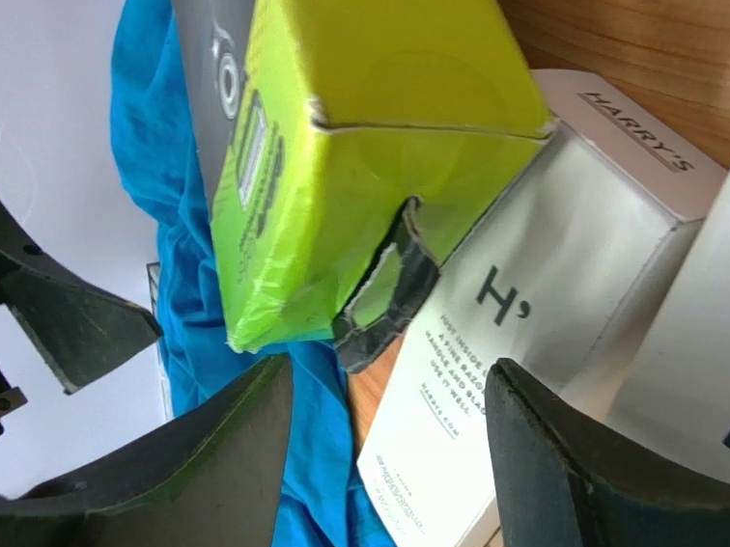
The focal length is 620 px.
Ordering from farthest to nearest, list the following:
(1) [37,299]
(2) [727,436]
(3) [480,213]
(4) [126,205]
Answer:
1. (4) [126,205]
2. (1) [37,299]
3. (3) [480,213]
4. (2) [727,436]

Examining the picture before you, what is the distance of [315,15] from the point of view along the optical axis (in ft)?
0.386

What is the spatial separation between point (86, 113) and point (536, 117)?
21.73 inches

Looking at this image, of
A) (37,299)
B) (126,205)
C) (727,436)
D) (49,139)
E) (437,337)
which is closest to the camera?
(727,436)

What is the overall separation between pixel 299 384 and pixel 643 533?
292mm

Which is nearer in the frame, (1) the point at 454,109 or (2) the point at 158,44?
(1) the point at 454,109

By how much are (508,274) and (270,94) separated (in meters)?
0.068

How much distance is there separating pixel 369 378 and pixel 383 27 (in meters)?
0.206

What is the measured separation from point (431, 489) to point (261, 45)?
0.139 metres

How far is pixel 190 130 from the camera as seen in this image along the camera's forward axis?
354 millimetres

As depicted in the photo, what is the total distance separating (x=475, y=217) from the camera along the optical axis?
14.3 centimetres

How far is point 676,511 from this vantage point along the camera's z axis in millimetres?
47

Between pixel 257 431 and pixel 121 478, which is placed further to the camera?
pixel 257 431

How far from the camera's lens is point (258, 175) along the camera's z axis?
0.493 ft

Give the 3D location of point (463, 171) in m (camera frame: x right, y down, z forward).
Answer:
(0.020, -0.021, 0.127)

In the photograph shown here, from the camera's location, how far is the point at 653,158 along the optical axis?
0.406 feet

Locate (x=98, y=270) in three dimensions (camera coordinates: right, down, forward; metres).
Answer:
(-0.287, -0.003, 0.684)

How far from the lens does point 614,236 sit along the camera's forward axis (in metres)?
0.120

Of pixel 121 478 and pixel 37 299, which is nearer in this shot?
pixel 121 478

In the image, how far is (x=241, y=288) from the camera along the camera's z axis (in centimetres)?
16.9

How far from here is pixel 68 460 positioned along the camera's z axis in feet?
2.485

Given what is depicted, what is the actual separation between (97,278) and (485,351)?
617 millimetres

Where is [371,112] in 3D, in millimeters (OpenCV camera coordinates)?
(1, -28, 111)
